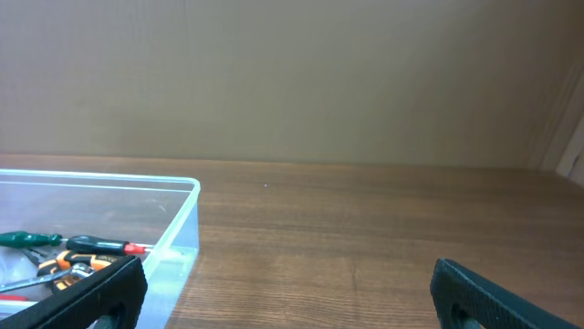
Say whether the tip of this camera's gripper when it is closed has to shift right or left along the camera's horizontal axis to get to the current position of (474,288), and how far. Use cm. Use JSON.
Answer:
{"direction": "right", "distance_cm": 4.7}

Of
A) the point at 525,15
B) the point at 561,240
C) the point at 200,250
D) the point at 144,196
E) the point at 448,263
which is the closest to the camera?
the point at 448,263

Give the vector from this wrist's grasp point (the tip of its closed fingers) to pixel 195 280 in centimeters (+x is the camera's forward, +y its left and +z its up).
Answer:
(24.3, 10.7, -9.9)

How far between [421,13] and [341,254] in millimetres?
432

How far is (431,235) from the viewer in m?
0.42

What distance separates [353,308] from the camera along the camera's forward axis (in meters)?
0.31

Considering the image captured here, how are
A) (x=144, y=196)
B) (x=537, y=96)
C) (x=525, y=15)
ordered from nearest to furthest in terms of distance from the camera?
(x=144, y=196), (x=525, y=15), (x=537, y=96)

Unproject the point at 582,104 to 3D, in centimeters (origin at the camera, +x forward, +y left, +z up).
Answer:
(57.1, -57.0, 11.4)

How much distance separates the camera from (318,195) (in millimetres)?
520

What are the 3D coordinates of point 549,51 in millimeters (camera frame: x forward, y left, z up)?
(534, -474, 203)

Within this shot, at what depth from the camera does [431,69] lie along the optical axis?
0.55 m

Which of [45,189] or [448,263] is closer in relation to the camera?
[448,263]

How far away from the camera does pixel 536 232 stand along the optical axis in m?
0.44

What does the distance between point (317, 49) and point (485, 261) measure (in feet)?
1.39

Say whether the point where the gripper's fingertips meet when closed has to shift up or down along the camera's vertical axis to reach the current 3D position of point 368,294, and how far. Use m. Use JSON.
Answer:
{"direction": "down", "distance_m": 0.110}

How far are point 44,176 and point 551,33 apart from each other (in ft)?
2.68

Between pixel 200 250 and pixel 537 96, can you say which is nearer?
pixel 200 250

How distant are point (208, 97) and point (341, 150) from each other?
0.29 m

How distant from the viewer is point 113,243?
1.171ft

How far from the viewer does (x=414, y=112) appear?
1.927 ft

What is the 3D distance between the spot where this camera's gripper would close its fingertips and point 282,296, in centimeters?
25.1

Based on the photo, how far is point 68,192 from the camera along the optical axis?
0.36m

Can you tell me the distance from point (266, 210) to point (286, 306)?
18.1cm

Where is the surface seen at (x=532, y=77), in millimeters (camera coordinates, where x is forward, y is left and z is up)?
(552, -458, 162)

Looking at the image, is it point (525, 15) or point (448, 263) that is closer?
point (448, 263)

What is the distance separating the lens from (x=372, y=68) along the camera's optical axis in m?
0.55
